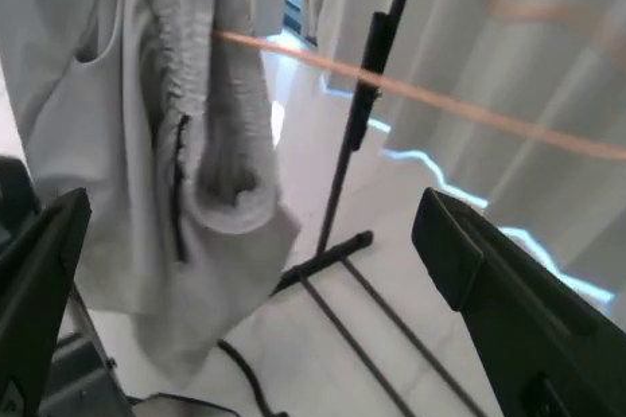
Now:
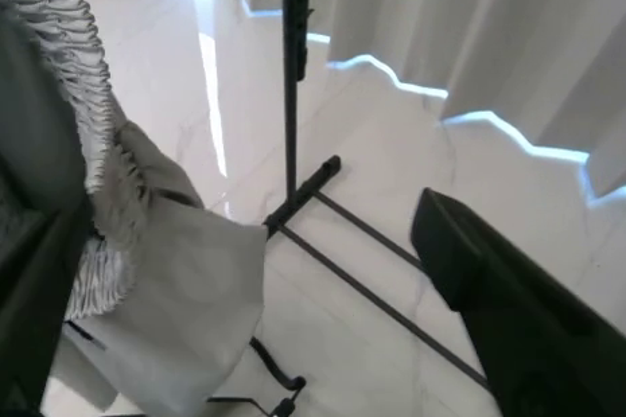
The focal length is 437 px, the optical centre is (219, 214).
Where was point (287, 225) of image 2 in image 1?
[309, 279]
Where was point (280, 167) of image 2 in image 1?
[315, 228]
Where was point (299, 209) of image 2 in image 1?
[324, 268]
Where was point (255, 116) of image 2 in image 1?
[305, 177]
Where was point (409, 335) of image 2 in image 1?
[397, 412]
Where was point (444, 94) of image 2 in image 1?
[484, 204]
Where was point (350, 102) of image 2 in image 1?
[395, 189]
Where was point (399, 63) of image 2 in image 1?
[448, 167]
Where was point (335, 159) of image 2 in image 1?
[369, 234]
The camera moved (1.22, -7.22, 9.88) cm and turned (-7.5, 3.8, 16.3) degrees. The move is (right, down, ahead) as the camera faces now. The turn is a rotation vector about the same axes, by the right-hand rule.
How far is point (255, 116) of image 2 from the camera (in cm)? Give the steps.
In image 1: (305, 177)
Lens distortion: small
Without the rotation = (305, 177) rotated by (7.5, -3.8, -16.3) degrees = (255, 101)
Shift in y = 101 - 116 = -15 px
Pixels from centre = 101 - 214 = -113 px
Depth = (focal length * move down - pixels from centre * move ahead) / shift = (437 * (-7.22) - (-113) * 9.88) / (-15) = (-3155.14 - (-1116.44)) / (-15) = -2038.7 / (-15) = 135.9 cm
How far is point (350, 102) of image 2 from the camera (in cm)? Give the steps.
In image 1: (395, 189)
Lens distortion: small
Without the rotation = (395, 189) rotated by (7.5, -3.8, -16.3) degrees = (344, 88)
Shift in y = 88 - 102 = -14 px
Pixels from centre = 88 - 214 = -126 px
Depth = (focal length * move down - pixels from centre * move ahead) / shift = (437 * (-7.22) - (-126) * 9.88) / (-14) = (-3155.14 - (-1244.88)) / (-14) = -1910.26 / (-14) = 136.4 cm
